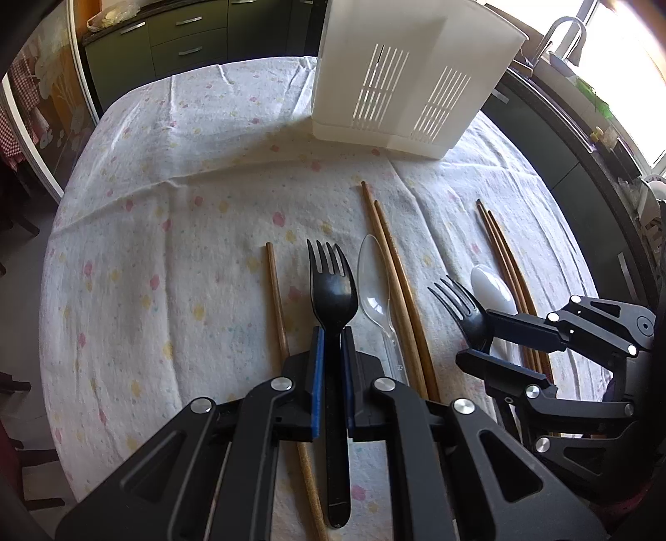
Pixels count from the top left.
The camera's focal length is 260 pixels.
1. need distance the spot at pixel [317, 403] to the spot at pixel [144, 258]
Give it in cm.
13.3
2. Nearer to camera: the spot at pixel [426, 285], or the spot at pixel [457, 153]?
spot at pixel [426, 285]
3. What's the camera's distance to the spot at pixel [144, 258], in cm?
12.7
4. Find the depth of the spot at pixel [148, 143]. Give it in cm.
16.7
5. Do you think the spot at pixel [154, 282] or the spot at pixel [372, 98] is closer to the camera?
spot at pixel [154, 282]
